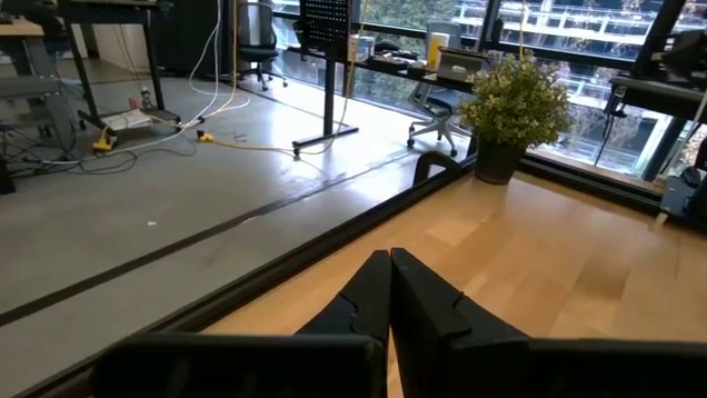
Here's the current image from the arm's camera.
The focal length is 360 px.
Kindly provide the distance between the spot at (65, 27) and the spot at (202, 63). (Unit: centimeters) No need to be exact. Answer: 196 centimeters
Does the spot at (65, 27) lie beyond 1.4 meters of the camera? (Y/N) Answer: Y
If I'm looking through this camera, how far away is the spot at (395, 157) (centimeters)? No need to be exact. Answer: 307 centimeters
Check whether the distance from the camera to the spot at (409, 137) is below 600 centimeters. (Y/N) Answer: Y
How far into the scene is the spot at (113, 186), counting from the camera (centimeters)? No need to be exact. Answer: 227 centimeters
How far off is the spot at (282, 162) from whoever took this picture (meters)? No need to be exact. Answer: 2.78 meters
